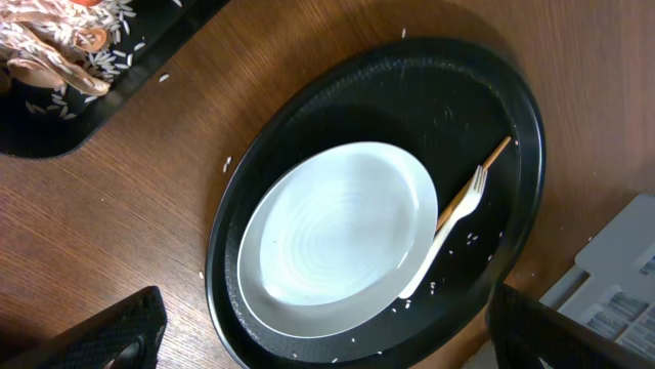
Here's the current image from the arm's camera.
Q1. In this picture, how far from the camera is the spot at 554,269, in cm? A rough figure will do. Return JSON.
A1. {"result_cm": 50}

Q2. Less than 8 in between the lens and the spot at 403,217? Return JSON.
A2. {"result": false}

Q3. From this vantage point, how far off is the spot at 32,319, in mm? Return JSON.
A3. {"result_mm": 219}

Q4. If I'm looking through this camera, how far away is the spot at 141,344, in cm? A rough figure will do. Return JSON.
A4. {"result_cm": 8}

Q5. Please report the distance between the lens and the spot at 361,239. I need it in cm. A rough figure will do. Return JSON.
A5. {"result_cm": 31}

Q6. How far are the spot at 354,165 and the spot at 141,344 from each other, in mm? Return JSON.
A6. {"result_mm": 209}

